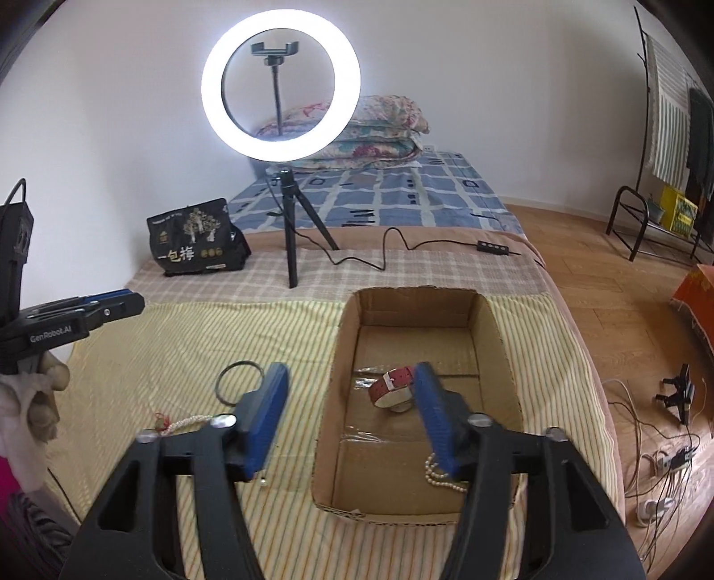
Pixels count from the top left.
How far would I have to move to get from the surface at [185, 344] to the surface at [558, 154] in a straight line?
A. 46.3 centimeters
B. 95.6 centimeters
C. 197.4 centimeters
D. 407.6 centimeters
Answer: C
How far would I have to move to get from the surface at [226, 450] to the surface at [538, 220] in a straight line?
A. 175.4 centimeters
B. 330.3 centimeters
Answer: A
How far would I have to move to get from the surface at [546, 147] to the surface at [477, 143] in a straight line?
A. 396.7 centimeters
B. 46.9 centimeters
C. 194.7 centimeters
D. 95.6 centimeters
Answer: B
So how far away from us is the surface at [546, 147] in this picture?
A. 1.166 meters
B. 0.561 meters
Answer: A
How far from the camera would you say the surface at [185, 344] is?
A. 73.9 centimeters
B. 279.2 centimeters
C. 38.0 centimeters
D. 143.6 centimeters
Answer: C
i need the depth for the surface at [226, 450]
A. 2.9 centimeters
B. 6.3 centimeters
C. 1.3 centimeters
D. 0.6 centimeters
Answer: B
